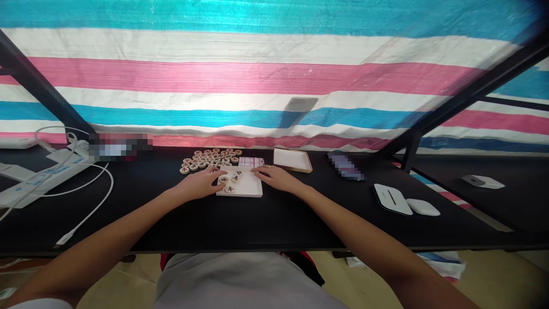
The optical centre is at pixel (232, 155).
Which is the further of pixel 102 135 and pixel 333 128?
pixel 102 135

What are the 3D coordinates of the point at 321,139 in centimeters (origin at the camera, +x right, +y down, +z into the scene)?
(33.9, -8.0, 52.0)

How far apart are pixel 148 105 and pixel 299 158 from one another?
1.731ft

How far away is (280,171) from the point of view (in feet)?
1.189

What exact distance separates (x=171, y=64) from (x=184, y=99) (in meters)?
0.087

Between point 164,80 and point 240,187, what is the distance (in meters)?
0.382

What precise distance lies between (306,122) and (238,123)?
22.1cm

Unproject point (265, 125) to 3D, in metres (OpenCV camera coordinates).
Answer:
(0.101, -0.121, 0.426)

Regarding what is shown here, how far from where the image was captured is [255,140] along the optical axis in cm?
50.4

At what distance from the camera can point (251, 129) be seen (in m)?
0.444

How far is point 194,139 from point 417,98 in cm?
65.7

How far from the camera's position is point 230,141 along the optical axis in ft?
1.683

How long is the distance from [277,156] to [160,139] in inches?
17.59

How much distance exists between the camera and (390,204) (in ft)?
1.195

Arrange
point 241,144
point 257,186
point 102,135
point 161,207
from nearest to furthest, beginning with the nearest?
point 161,207, point 257,186, point 241,144, point 102,135

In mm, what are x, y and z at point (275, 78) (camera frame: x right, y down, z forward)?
(94, -224, 300)

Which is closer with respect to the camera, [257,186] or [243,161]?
[257,186]

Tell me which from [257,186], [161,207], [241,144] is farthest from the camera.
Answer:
[241,144]

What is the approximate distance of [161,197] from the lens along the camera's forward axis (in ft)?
0.860

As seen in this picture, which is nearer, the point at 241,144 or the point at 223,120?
the point at 223,120

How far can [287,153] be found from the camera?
52.2 centimetres

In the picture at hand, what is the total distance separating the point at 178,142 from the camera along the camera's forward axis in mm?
517

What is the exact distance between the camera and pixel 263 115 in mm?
389
